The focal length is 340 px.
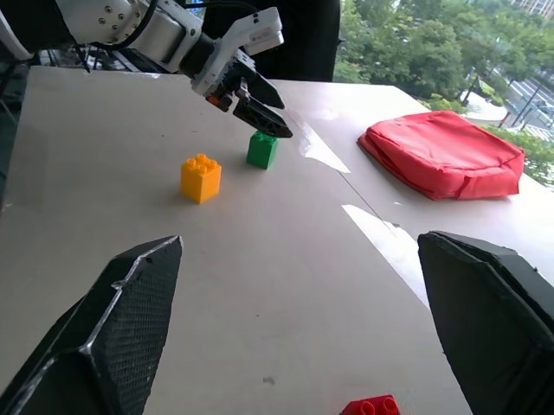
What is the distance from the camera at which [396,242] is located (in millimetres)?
388

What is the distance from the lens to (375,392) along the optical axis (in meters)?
0.246

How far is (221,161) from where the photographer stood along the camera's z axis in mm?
445

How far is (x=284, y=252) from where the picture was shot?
34.1cm

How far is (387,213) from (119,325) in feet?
1.329

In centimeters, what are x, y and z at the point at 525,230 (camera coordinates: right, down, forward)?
(34.6, 3.1, 45.8)

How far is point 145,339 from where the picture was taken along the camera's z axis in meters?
0.074

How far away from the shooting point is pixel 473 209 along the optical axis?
0.475 metres

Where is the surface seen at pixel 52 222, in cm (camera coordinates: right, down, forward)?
(-20.3, 1.4, 31.4)

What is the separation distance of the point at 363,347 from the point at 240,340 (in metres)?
0.099

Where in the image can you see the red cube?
[371, 406]

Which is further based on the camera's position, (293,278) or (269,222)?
(269,222)

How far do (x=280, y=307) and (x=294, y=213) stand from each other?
0.130 m

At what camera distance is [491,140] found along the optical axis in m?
0.572

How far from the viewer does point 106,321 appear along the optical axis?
0.060 metres

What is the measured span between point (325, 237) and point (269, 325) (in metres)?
0.130

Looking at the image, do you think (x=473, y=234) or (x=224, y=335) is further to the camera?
(x=473, y=234)

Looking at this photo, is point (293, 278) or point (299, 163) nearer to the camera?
point (293, 278)
